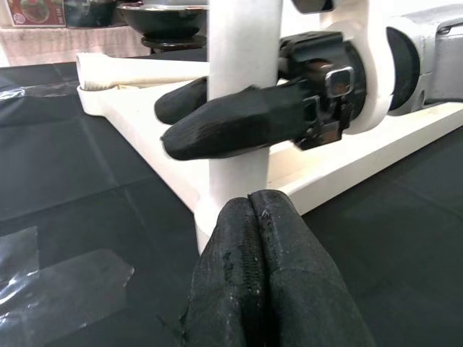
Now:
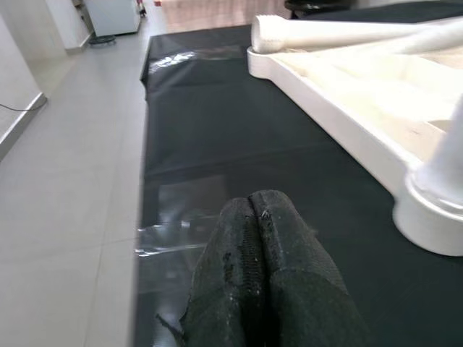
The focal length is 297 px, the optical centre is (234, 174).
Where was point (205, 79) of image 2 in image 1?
[32, 119]
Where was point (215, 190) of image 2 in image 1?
[19, 240]
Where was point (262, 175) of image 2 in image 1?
[78, 215]
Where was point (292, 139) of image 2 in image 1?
[117, 174]
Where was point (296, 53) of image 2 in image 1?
[126, 90]
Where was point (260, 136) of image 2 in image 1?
[84, 174]
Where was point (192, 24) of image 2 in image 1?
[42, 58]
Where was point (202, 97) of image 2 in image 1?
[24, 139]
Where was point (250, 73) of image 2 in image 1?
[84, 110]
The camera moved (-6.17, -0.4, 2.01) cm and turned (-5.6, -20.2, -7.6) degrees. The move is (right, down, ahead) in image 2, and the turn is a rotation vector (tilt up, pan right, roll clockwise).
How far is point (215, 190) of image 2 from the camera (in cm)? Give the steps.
Same point in image 1: (19, 240)
Lens distortion: small
With the camera's turn undone = (19, 240) rotated by (5.6, 20.2, 7.6) degrees = (148, 184)
Shift in x = 148 − 215 = -67 px
Pixels from centre = 148 − 234 = -86 px
Depth = (focal length × move right − pixels from centre × move ahead) / shift = (297 × (-6.17) − (-86) × 2.01) / (-67) = (-1832.49 − (-172.86)) / (-67) = -1659.63 / (-67) = 24.8 cm
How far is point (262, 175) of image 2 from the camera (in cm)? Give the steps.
Same point in image 1: (78, 215)
Lens distortion: small
With the camera's turn undone = (78, 215) rotated by (5.6, 20.2, 7.6) degrees = (193, 171)
Shift in x = 193 − 262 = -69 px
Pixels from centre = 193 − 234 = -41 px
Depth = (focal length × move right − pixels from centre × move ahead) / shift = (297 × (-6.17) − (-41) × 2.01) / (-69) = (-1832.49 − (-82.41)) / (-69) = -1750.08 / (-69) = 25.4 cm
